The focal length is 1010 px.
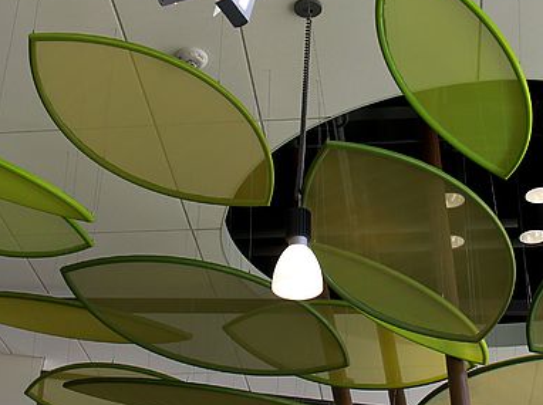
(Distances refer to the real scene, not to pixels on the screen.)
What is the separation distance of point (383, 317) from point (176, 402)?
1.33 meters

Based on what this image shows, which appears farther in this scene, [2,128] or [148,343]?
[2,128]

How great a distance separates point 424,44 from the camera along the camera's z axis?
2924 mm

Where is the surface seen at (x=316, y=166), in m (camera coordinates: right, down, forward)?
(0.13, -0.10, 2.92)

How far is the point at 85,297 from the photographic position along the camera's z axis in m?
3.54

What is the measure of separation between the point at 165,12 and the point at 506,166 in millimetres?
1994

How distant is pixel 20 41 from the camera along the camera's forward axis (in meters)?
4.74

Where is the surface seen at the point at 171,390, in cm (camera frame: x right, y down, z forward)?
(-41, 76, 408)

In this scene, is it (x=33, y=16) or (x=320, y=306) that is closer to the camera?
(x=320, y=306)

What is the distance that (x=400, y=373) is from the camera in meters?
4.11

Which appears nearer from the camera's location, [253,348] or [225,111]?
[225,111]

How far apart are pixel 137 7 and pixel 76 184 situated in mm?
1500

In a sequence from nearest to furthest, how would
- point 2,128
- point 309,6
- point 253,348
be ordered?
point 253,348
point 309,6
point 2,128

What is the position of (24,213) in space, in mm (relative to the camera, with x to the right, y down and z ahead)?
(-876, 44, 3660)

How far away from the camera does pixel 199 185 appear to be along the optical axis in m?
3.26

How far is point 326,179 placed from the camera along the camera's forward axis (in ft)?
9.78

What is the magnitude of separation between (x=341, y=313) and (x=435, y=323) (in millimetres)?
616

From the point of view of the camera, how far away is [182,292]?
3.47m

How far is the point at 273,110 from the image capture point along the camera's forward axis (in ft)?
16.8

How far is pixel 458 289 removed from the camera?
10.5 ft

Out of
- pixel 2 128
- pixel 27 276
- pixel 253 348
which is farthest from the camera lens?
pixel 27 276

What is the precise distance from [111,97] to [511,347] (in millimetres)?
5170

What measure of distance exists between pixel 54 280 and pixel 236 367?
3094mm
